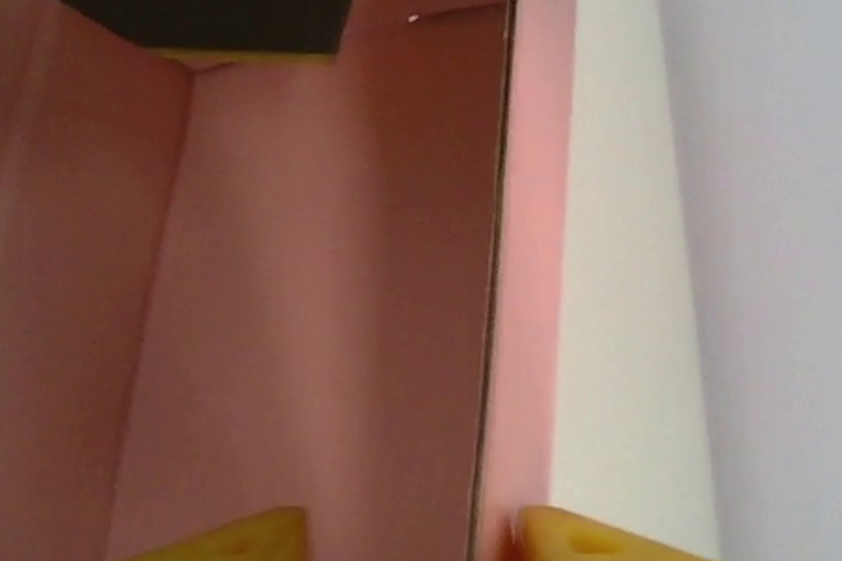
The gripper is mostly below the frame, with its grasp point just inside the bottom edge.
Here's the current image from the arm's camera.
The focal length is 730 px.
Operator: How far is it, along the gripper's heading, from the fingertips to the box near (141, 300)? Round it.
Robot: approximately 0.07 m
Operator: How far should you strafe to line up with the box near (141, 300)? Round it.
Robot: 0.06 m left
